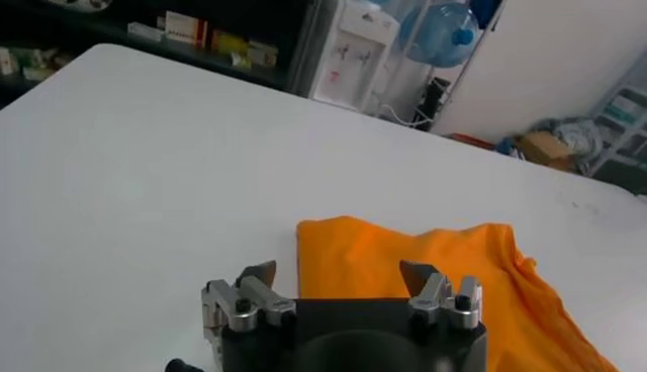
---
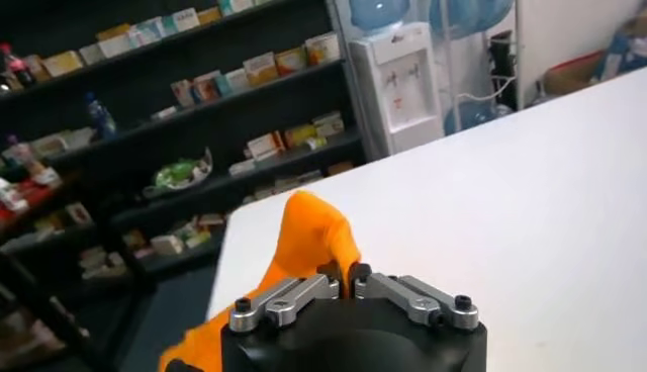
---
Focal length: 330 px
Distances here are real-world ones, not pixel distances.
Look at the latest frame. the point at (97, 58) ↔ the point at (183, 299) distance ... 4.0 ft
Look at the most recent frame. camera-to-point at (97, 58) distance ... 4.9 ft
